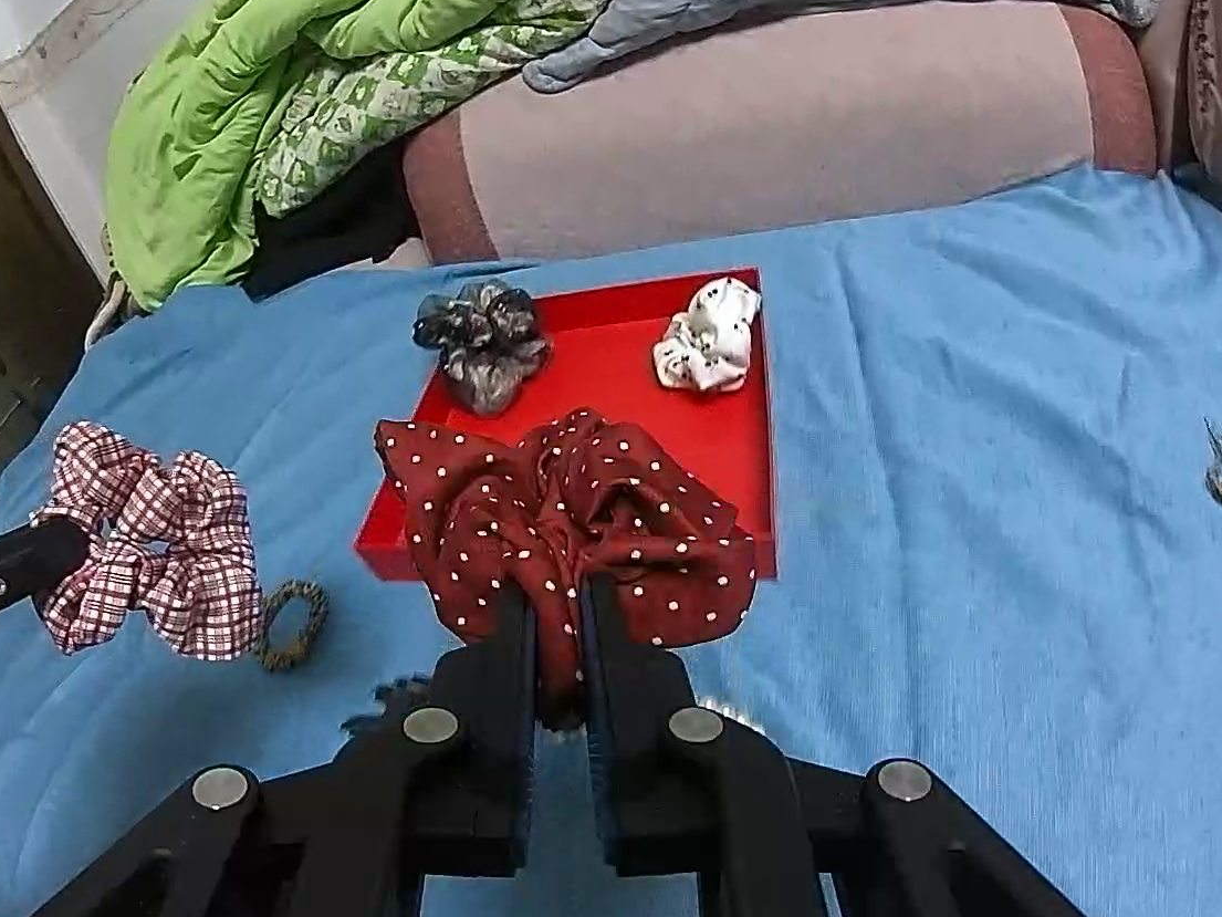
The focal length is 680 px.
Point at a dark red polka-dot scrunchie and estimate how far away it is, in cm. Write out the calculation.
Pixel: (586, 498)
Endpoints: (433, 594), (674, 461)
Span in the image = sqrt((674 - 433)^2 + (594 - 461)^2) = 275 px
True span: about 5.3 cm
Distance from the camera = focal length * true span / span in the image = 680 * 5.3 / 275 = 13.1 cm
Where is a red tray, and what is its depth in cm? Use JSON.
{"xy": [604, 333], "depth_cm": 51.5}
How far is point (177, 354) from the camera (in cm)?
72.1
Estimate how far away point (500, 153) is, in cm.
63.2
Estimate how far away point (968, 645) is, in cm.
25.2
